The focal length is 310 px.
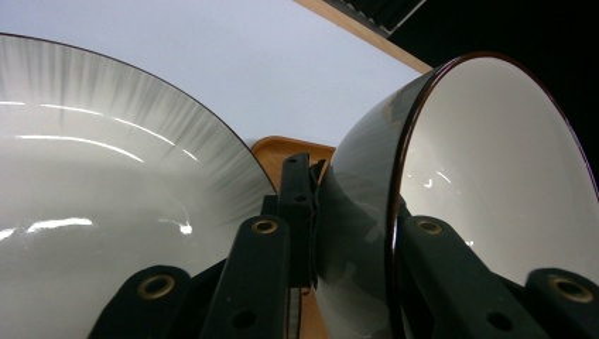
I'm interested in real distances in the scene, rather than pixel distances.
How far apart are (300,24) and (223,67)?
0.16m

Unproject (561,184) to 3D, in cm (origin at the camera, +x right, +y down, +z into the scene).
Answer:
(14.6, 0.8, 16.9)

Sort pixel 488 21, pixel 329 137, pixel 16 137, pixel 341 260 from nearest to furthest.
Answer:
pixel 341 260, pixel 16 137, pixel 329 137, pixel 488 21

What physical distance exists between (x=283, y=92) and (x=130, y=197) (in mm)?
159

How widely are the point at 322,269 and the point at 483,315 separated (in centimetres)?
4.5

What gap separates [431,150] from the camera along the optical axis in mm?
180

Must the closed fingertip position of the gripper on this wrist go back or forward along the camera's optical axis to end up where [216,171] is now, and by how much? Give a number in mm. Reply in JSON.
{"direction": "forward", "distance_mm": 52}

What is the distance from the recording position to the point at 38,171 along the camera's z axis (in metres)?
0.13

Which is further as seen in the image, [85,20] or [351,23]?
[351,23]

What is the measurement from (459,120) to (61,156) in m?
0.20

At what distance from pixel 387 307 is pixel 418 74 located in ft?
1.82

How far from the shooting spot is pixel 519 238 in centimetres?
17.6

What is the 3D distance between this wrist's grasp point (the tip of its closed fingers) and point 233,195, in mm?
68

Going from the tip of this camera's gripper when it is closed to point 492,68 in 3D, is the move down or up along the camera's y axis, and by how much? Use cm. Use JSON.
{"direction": "up", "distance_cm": 5.0}

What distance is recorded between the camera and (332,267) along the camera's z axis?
0.08 metres

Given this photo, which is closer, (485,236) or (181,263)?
(181,263)

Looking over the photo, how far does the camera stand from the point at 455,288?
0.05 meters

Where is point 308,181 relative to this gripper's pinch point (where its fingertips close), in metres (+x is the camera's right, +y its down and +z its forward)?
(-0.007, -0.004, -0.017)

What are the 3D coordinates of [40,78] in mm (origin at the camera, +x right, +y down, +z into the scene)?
(-110, -39, 128)

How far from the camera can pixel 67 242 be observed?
0.12 metres

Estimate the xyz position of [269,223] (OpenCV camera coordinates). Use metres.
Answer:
(-0.008, 0.013, 0.076)

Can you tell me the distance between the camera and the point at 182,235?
149mm

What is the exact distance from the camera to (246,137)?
0.21m

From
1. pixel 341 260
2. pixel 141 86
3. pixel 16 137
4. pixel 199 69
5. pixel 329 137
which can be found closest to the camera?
pixel 341 260

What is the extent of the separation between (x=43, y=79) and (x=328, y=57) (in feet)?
0.92

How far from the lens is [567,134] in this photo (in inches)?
6.39

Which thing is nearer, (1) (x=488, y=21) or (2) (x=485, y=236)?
(2) (x=485, y=236)
